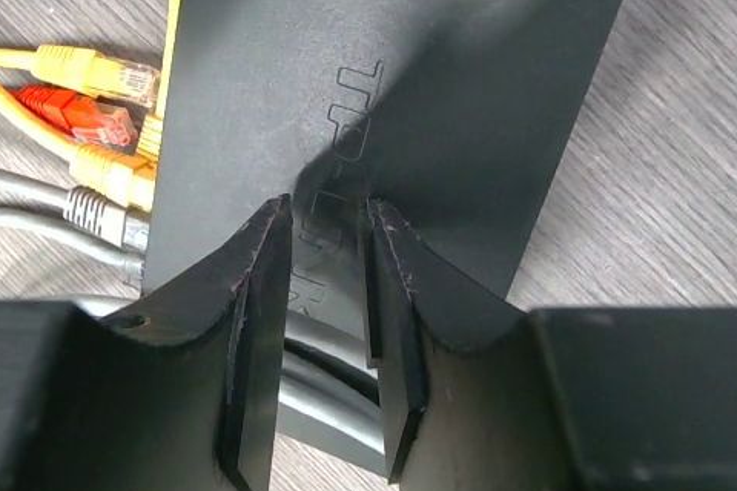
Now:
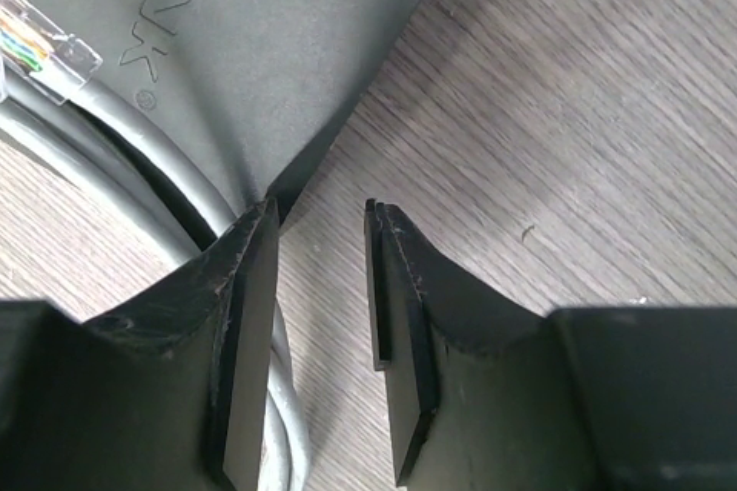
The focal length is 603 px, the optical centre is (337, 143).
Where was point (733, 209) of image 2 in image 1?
hidden
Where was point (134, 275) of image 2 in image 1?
hidden
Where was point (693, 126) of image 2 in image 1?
[680, 280]
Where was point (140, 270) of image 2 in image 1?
hidden
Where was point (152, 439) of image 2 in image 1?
on the gripper
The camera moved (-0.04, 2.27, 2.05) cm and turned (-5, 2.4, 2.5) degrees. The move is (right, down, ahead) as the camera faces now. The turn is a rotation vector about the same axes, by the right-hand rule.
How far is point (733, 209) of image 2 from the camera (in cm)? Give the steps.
Match in image 1: hidden, so can't triangulate
Estimated depth ~ 15.0 cm
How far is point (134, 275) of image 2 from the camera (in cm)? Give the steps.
Match in image 1: hidden, so can't triangulate
Estimated depth ~ 20.6 cm
